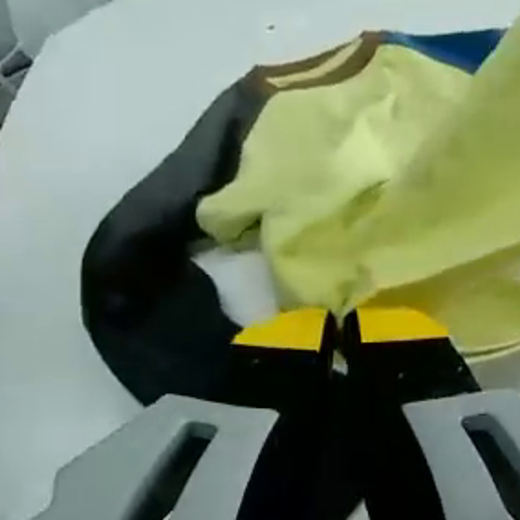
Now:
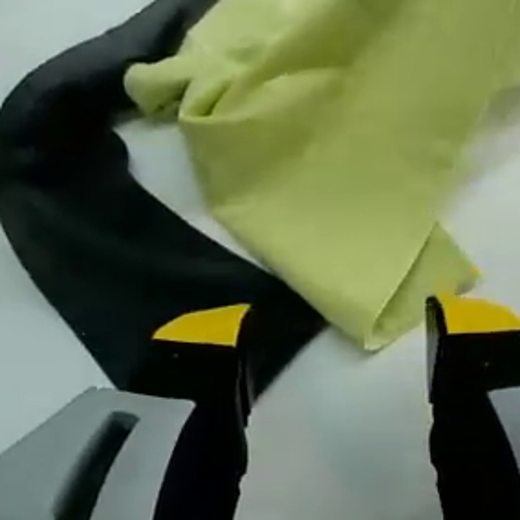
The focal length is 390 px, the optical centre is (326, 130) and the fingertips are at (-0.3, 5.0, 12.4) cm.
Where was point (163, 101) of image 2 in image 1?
[239, 232]
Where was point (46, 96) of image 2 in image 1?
[127, 243]
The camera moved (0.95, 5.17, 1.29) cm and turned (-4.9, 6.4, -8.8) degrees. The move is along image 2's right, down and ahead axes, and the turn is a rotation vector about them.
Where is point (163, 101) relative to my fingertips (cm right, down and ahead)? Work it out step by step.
Same point in image 1: (239, 232)
Lens distortion: too large to triangulate
Depth ≈ 22.3 cm
Right of the camera ≈ -9.9 cm
Down from the camera ≈ -1.8 cm
Offset = (right, down, depth) - fingertips = (-9.9, -1.8, 22.3) - (-0.3, 5.0, 12.4) = (-9.6, -6.8, 9.9) cm
Between the fingers? no
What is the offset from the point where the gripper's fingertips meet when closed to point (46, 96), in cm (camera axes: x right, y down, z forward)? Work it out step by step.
Same point in image 1: (127, 243)
Lens distortion: too large to triangulate
Depth ≈ 18.6 cm
Right of the camera ≈ -16.5 cm
Down from the camera ≈ -2.0 cm
Offset = (right, down, depth) - fingertips = (-16.5, -2.0, 18.6) - (-0.3, 5.0, 12.4) = (-16.2, -7.0, 6.2) cm
Between the fingers? no
